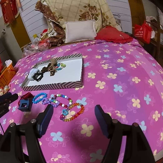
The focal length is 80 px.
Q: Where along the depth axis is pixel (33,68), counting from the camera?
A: 15.8 inches
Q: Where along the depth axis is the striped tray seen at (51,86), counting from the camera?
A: 11.6 inches
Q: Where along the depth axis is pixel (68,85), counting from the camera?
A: 11.4 inches
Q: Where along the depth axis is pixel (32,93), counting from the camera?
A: 12.4 inches
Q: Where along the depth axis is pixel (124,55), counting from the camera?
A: 16.7 inches
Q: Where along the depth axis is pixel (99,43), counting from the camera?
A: 23.5 inches
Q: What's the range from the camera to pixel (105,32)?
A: 26.7 inches
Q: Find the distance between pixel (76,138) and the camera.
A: 6.6 inches
